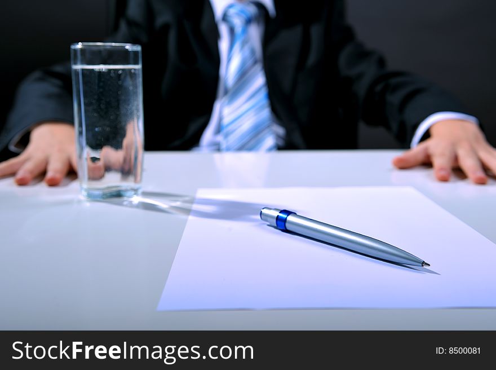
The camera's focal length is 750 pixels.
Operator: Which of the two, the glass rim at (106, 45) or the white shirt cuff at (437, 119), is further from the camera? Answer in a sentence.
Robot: The white shirt cuff is deeper.
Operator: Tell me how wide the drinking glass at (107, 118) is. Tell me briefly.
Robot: Probably around 6.1 cm.
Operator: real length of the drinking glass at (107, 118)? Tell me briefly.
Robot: Maybe 13.8 cm.
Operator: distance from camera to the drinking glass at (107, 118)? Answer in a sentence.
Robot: The depth is 67.3 cm.
